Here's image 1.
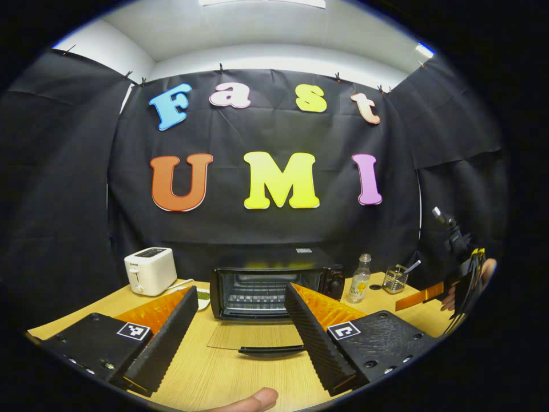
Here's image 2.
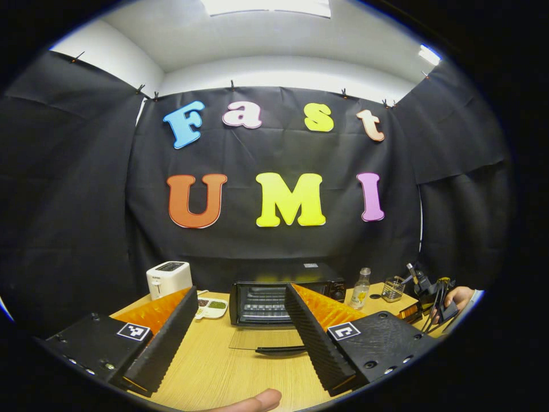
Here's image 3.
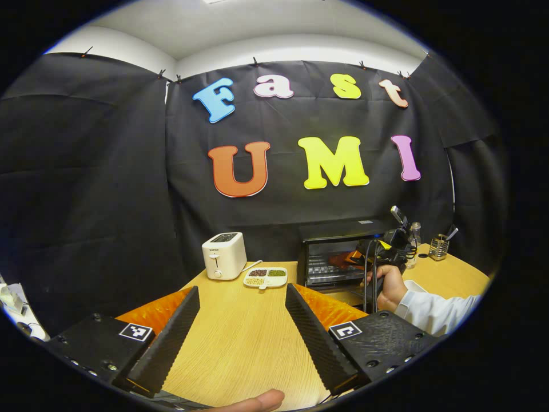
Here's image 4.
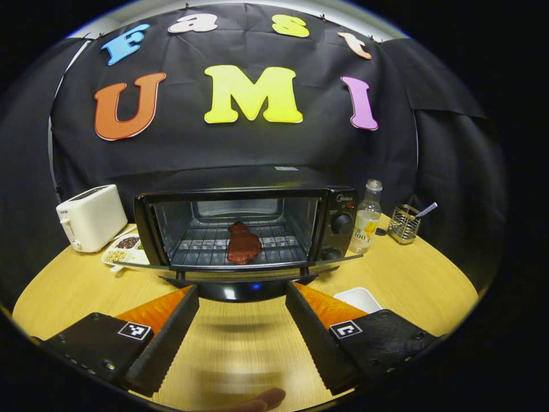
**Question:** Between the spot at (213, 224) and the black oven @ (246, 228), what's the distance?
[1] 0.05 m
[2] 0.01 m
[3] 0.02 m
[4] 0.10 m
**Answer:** 4

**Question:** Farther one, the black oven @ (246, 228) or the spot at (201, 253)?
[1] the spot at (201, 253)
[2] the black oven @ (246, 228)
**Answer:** 2

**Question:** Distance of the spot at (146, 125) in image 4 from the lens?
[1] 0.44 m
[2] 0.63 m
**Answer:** 1

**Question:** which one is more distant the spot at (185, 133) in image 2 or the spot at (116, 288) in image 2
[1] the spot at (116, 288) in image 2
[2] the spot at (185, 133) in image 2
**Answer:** 2

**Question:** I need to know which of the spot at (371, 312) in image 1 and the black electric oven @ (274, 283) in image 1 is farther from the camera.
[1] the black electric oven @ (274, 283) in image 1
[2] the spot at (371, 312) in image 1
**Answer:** 1

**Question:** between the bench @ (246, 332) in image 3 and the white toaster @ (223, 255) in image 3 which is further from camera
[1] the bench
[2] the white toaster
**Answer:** 2

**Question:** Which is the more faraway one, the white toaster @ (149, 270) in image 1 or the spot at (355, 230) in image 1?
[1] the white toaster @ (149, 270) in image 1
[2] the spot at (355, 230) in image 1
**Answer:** 2

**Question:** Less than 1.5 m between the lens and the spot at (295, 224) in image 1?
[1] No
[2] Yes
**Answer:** 2

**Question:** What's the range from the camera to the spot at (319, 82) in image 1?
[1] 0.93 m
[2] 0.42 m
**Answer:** 1

